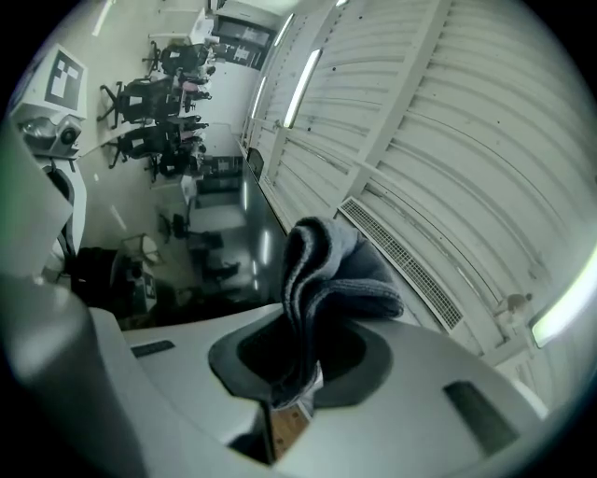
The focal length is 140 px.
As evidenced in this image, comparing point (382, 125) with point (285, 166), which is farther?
point (285, 166)

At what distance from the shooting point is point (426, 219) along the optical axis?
0.870 meters

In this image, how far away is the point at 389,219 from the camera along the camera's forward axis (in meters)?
1.138

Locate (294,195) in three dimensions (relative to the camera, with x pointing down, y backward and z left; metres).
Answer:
(-0.667, -2.354, 0.144)

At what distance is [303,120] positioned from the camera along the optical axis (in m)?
1.959

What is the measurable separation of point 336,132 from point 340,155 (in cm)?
35.1

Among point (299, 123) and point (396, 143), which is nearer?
point (396, 143)

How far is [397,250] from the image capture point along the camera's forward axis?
0.881 metres

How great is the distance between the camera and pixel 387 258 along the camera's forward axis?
0.886 meters

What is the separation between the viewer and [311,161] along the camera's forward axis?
1.917 metres

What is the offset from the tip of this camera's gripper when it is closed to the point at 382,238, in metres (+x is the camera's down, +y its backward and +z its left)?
(-0.024, -0.855, -0.600)

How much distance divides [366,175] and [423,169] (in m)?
0.501

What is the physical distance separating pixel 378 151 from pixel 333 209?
0.679 meters

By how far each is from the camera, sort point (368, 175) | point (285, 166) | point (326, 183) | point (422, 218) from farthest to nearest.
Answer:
point (285, 166)
point (326, 183)
point (368, 175)
point (422, 218)

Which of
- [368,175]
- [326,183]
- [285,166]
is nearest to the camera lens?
[368,175]

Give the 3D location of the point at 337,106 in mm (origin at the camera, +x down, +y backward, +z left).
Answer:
(-1630, -1404, -439)

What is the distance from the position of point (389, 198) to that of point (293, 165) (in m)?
1.739

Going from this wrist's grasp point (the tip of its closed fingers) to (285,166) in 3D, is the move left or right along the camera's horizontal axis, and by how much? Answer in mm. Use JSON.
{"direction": "left", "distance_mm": 311}

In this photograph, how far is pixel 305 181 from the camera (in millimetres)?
2068

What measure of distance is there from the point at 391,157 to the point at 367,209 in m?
0.540

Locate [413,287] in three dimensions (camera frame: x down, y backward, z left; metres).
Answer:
(0.340, -0.741, -0.717)

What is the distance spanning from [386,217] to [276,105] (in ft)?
11.712

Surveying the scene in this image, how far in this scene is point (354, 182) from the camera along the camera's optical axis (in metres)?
1.237

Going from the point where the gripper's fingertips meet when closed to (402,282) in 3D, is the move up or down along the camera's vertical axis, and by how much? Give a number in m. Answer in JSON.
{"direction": "down", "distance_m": 0.275}

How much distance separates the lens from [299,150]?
2.111 metres

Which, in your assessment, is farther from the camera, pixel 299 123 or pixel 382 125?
pixel 299 123

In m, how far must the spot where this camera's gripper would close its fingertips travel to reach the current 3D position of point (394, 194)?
1.312
